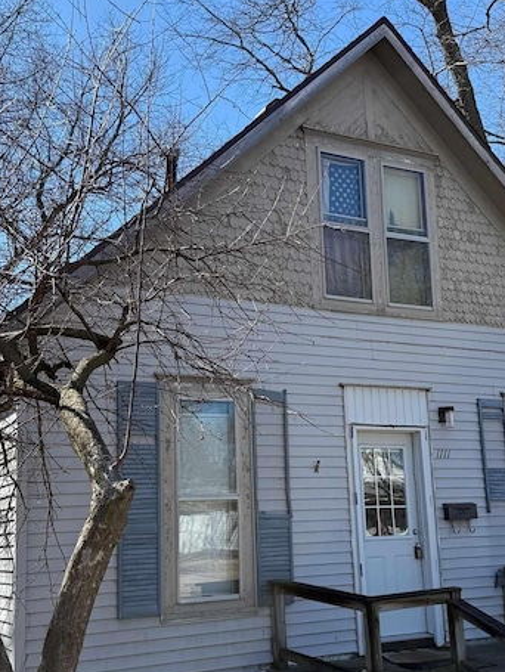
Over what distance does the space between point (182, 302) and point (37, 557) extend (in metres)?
2.47

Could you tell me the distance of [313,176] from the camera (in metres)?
8.80

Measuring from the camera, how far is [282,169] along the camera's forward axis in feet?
28.3

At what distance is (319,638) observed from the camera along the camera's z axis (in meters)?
7.61

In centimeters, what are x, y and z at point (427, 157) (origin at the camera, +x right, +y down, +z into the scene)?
(200, -203, 967)

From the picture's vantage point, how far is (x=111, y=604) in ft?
22.3

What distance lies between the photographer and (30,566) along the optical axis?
6579mm

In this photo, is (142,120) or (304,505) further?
(304,505)

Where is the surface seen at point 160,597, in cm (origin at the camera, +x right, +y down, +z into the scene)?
(-77, 218, 696)

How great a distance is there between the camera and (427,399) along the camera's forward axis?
350 inches

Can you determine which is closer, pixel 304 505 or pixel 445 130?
pixel 304 505

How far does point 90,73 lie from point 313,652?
523 cm

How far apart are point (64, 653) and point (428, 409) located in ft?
20.2

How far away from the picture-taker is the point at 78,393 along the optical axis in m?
4.25

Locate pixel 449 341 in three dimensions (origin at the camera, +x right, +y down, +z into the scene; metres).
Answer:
(2.17, 0.07, 9.23)

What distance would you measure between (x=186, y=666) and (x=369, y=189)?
17.2ft

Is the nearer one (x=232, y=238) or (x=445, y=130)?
(x=232, y=238)

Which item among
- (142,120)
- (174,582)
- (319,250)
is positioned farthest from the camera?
(319,250)

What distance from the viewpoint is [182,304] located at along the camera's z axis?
7.18 meters

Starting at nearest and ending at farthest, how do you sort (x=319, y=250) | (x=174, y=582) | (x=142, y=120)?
(x=142, y=120)
(x=174, y=582)
(x=319, y=250)

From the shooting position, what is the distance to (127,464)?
278 inches

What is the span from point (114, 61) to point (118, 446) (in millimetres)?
3093

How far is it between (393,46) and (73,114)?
4681mm
